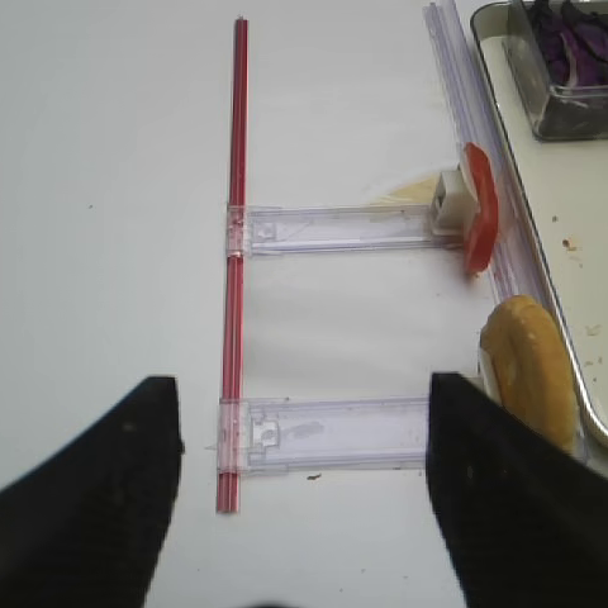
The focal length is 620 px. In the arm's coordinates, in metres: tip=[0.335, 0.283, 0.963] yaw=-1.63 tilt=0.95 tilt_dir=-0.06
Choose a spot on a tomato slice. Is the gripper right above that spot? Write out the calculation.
Tomato slice: at (479, 227)
Going straight down, the gripper lands at: (305, 573)
Error right in the image ≈ 0.101 m
Error up in the image ≈ 0.168 m
Image right, in the arm's axes = (cos(yaw), sin(yaw)) = (cos(-1.63), sin(-1.63)) = (-0.059, -0.998)
Image up, in the arm's axes = (-sin(yaw), cos(yaw)) = (0.998, -0.059)
Move = error right × image right + error up × image up = 0.101 × (-0.059, -0.998) + 0.168 × (0.998, -0.059) = (0.162, -0.111) m
Goal = tip + move = (0.335, 0.283) + (0.162, -0.111) = (0.497, 0.172) m
Distance to move = √(0.162² + (-0.111)²) = 0.196 m
Lined up (within 0.02 m)? 0.196 ≥ 0.02, so no
